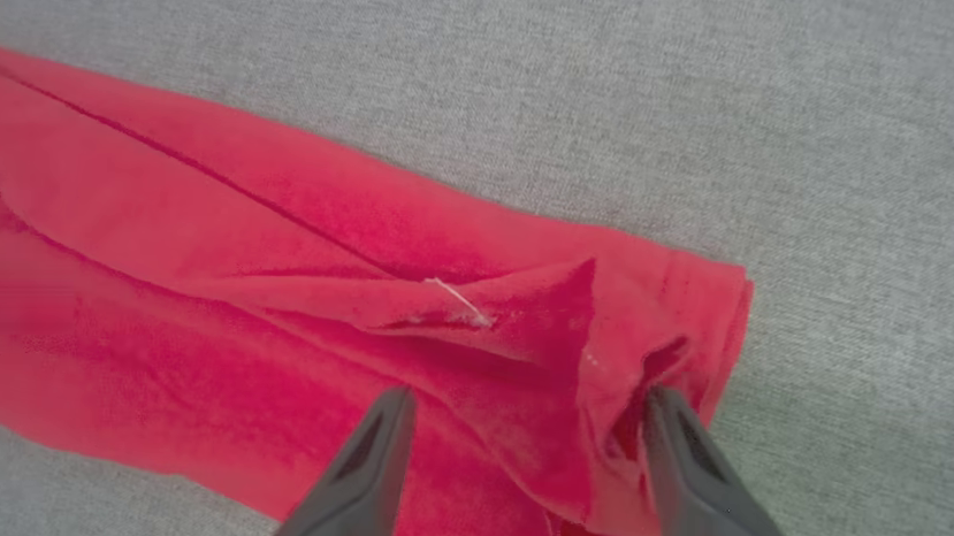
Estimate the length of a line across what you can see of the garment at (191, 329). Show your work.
Physical size ≈ 11.1 cm
Endpoints: (143, 467), (266, 121)
Size in the image = √((266 − 143)² + (467 − 121)²) = 367 px
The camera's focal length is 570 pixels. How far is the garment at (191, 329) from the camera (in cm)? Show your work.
Depth = focal length × physical size / size in the image = 570 × 11.1 / 367 = 17.2 cm
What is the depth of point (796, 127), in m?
0.157
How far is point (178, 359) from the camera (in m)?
0.167
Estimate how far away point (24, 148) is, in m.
0.178
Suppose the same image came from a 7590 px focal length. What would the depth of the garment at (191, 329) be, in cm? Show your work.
Depth = focal length × physical size / size in the image = 7590 × 11.1 / 367 = 229.6 cm
